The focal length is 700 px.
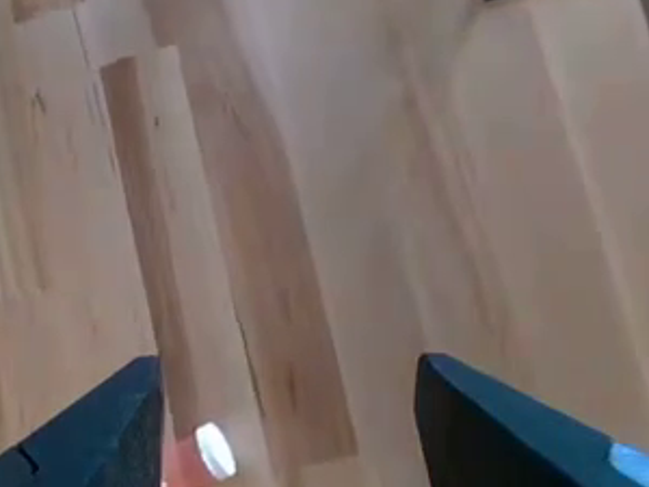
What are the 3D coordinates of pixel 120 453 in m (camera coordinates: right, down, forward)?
(-0.022, 0.023, 0.073)

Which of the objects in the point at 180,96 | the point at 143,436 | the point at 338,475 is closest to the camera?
the point at 143,436

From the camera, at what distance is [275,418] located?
341mm

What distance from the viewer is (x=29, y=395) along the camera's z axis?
346 mm

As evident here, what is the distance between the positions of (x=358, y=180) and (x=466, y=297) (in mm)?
77

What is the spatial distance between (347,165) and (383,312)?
0.248ft

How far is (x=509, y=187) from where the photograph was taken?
35.3 centimetres

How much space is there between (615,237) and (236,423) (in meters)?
0.200

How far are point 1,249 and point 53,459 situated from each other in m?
0.325

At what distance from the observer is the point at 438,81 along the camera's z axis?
0.362 metres

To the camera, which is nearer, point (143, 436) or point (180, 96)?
point (143, 436)

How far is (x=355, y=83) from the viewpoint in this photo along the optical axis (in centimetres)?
36.4

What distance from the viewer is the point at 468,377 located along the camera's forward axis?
0.324ft

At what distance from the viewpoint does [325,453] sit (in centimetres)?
33.8

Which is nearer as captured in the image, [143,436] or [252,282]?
[143,436]

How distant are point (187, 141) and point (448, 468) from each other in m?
0.293

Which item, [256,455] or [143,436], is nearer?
[143,436]

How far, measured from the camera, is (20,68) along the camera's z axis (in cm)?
37.2

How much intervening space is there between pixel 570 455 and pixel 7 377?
0.336 meters

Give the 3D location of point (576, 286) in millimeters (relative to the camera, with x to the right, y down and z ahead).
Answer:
(116, 21, 345)

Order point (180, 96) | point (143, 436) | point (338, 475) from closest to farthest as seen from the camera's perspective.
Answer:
1. point (143, 436)
2. point (338, 475)
3. point (180, 96)

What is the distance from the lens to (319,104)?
14.28 inches

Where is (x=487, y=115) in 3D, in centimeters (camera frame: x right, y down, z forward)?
(7.9, -6.2, 35.9)
